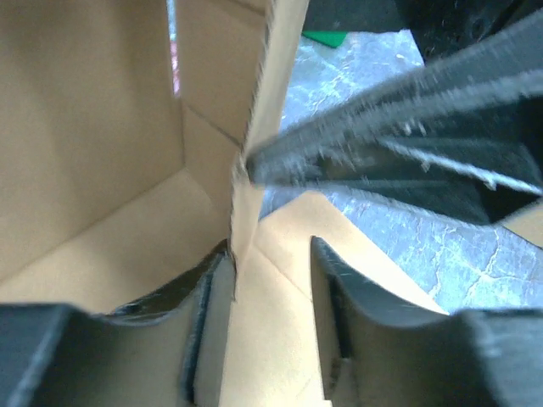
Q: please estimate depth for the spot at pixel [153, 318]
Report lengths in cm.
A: 6.5 cm
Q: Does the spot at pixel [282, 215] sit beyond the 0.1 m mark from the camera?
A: yes
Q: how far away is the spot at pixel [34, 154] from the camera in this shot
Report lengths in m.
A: 0.138 m
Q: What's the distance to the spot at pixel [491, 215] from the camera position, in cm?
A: 10.3 cm
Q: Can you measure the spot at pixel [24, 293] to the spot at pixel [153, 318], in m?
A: 0.148 m
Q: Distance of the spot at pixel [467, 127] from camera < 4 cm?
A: no
